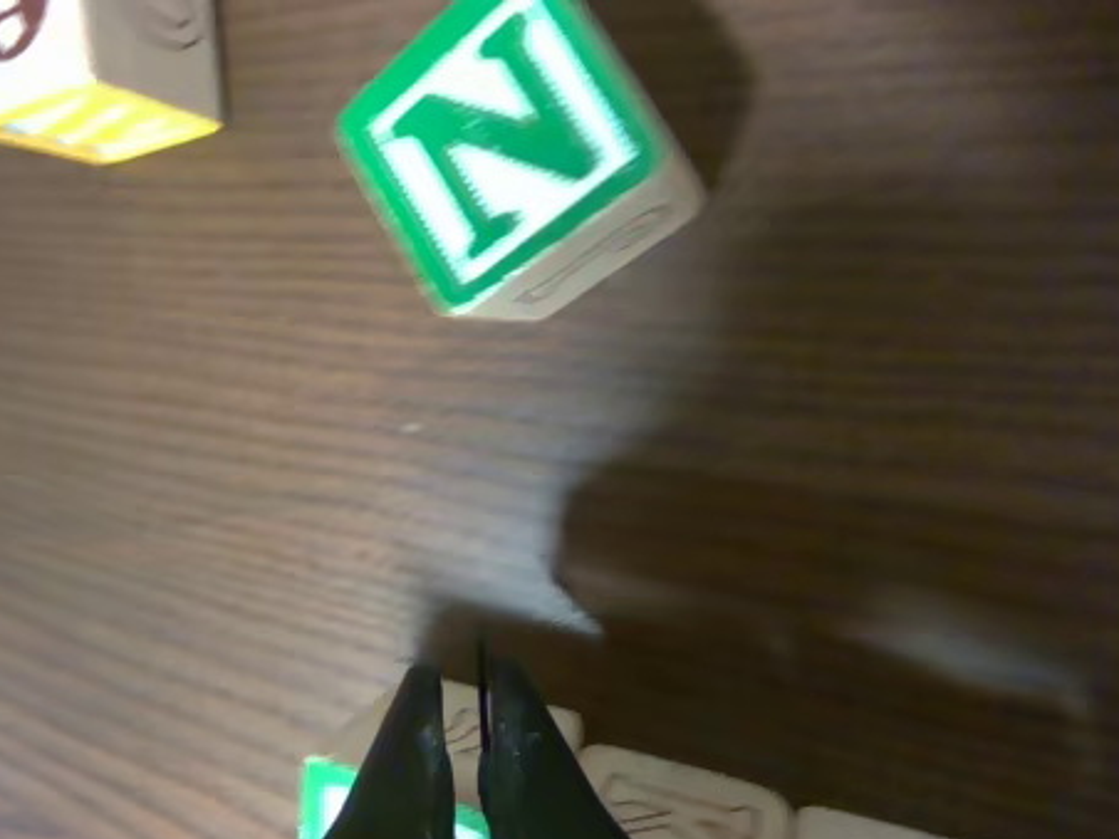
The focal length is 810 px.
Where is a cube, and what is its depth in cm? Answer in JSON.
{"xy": [511, 149], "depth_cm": 8.6}
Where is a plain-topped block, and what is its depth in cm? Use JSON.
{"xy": [704, 817], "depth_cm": 10.5}
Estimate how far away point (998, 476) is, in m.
0.095
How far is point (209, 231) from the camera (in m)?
0.143
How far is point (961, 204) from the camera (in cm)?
9.4
